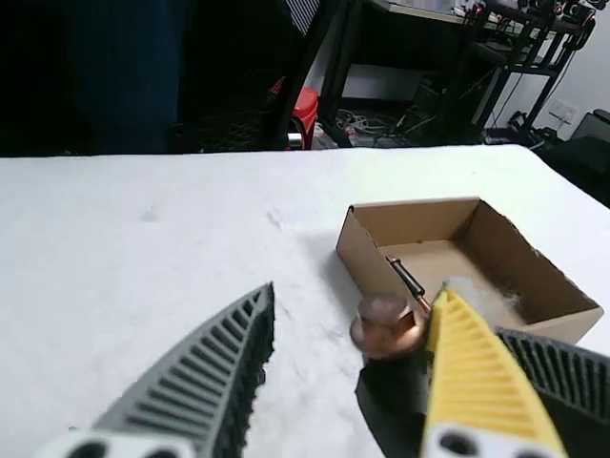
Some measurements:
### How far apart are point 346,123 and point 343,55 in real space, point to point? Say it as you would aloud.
thirty-five centimetres

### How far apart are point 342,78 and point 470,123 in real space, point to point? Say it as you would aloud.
seventy-two centimetres

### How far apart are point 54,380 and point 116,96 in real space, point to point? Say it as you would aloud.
thirty-three centimetres

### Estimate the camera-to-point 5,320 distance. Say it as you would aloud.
twenty-seven centimetres

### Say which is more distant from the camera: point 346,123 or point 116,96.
point 346,123

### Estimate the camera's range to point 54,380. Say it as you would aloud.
twenty-four centimetres

